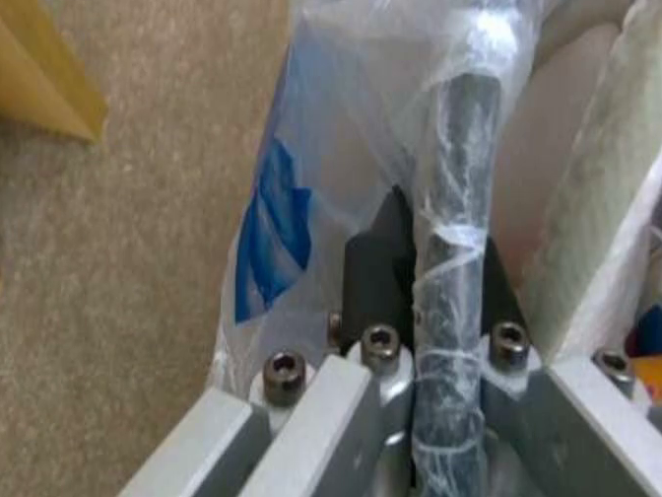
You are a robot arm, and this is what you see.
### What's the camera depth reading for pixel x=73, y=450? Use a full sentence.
The range from the camera to pixel x=73, y=450 is 351 millimetres.

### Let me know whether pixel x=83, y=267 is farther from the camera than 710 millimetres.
no

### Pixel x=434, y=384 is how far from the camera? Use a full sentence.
From where the picture was taken, pixel x=434, y=384 is about 95 millimetres away.

